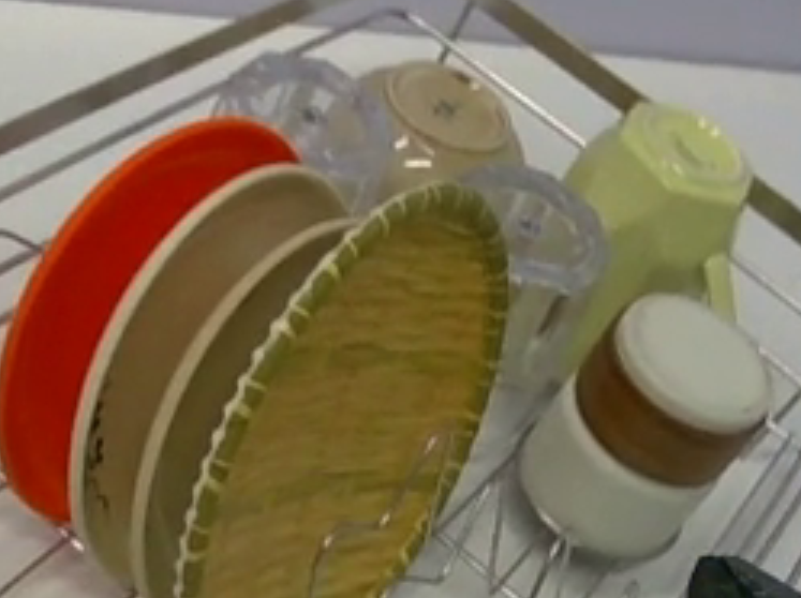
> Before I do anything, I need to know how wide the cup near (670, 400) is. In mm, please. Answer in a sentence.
A grasp on the cup near (670, 400) requires a jaw opening of about 65 mm.
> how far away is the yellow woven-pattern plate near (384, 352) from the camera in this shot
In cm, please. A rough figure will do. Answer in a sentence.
In camera coordinates, the yellow woven-pattern plate near (384, 352) has a depth of 41 cm.
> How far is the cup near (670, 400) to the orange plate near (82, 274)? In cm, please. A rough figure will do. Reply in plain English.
Straight-line distance, the cup near (670, 400) to the orange plate near (82, 274): 21 cm.
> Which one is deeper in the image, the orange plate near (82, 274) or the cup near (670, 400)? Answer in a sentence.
Of the cup near (670, 400) and the orange plate near (82, 274), the one farther from the camera is the cup.
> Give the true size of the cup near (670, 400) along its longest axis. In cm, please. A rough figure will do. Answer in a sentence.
The maximum extent of the cup near (670, 400) is roughly 11 cm.
